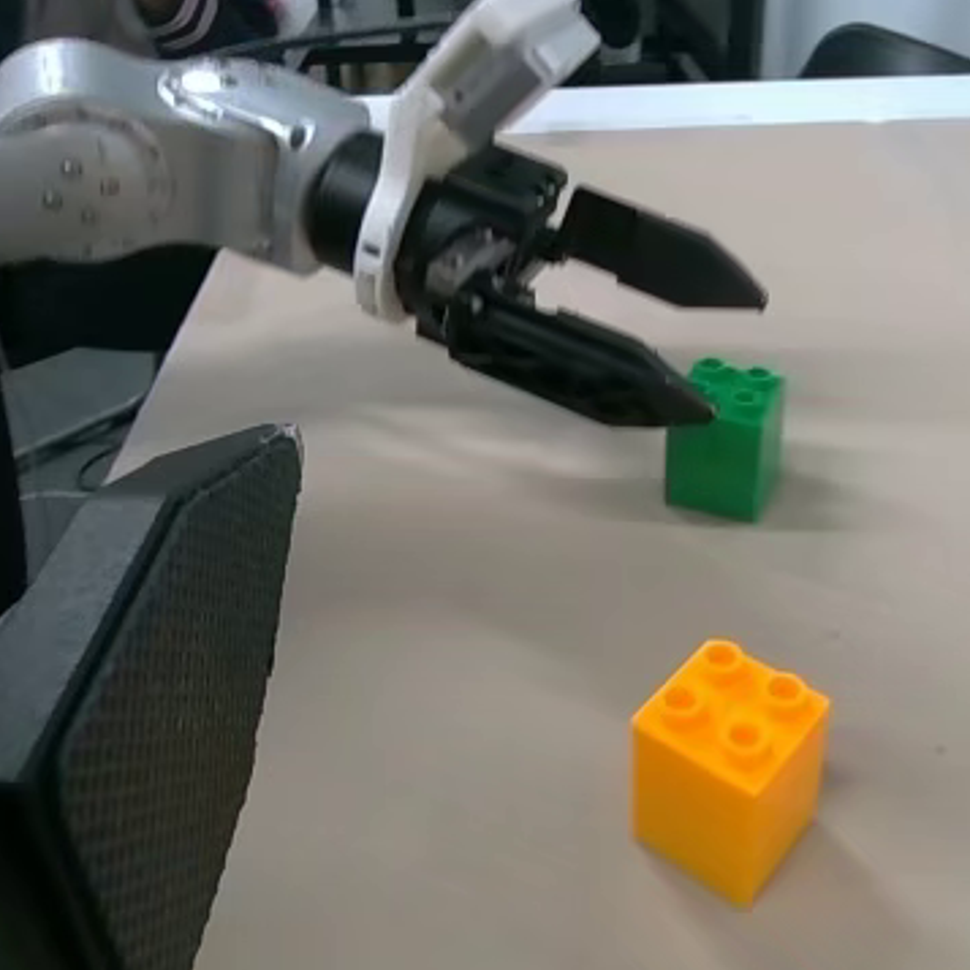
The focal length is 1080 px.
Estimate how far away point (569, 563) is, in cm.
31.8
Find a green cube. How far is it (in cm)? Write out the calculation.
Pixel: (721, 438)
Edges: (710, 513), (740, 367)
Apparent span = sqrt((740 - 710)^2 + (513 - 367)^2) = 149 px
Physical span ≈ 4.7 cm
Depth = focal length * physical span / apparent span = 1080 * 4.7 / 149 = 34.1 cm
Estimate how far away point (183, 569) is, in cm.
7.3
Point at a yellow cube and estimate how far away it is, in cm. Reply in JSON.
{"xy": [729, 764], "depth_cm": 21.1}
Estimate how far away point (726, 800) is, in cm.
21.1
